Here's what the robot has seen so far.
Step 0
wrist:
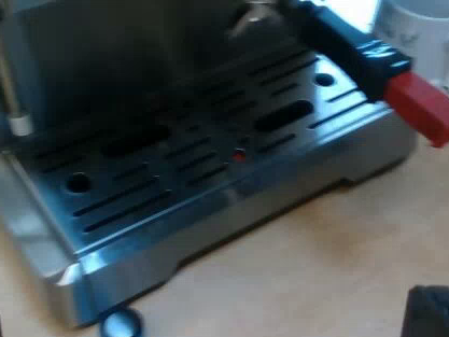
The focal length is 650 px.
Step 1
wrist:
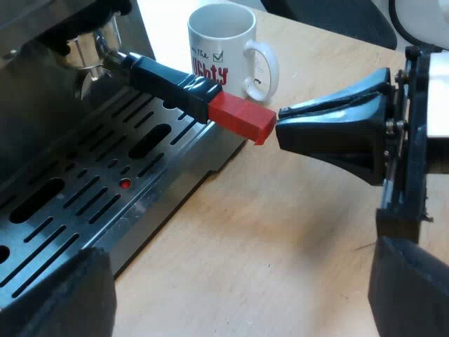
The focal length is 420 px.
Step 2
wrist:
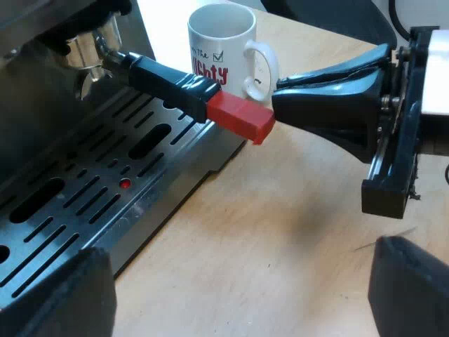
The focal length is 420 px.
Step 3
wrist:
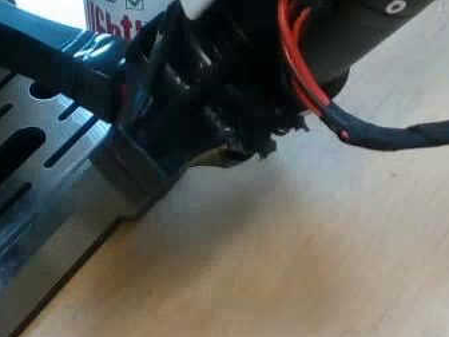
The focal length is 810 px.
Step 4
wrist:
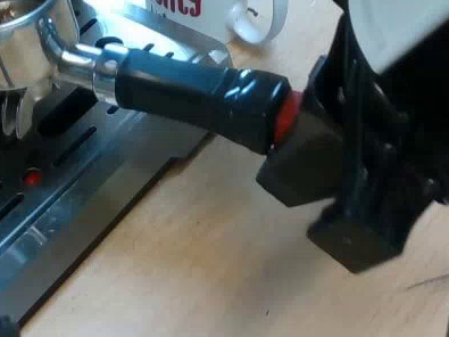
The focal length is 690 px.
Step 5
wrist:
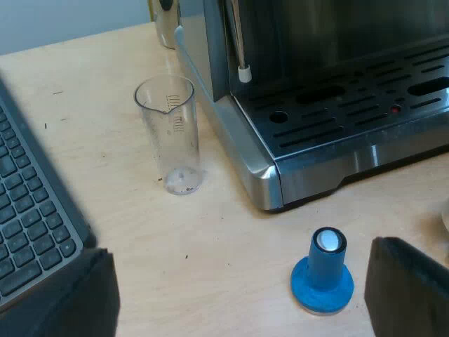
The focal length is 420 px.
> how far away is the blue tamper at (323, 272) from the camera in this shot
approx. 32.3 cm
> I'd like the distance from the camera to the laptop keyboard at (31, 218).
approx. 40.8 cm
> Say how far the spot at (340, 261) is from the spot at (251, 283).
approx. 8.6 cm
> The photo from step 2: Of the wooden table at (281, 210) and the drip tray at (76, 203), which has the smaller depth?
the drip tray
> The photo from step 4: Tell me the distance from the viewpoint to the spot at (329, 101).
approx. 24.1 cm
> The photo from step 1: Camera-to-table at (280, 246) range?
approx. 40.8 cm
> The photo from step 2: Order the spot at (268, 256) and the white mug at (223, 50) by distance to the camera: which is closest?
the spot at (268, 256)
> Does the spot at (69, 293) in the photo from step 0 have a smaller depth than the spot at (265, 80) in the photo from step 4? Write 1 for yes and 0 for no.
0
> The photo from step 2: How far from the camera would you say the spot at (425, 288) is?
approx. 9.1 cm
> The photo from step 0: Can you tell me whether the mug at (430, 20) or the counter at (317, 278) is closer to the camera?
the counter
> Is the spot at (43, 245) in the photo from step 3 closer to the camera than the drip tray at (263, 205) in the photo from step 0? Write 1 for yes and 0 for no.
1
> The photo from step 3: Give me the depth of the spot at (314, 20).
approx. 25.8 cm
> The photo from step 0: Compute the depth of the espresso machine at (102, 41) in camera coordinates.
approx. 45.5 cm
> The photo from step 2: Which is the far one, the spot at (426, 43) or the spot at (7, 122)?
the spot at (7, 122)
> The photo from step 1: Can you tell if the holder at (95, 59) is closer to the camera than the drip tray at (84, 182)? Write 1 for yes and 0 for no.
1
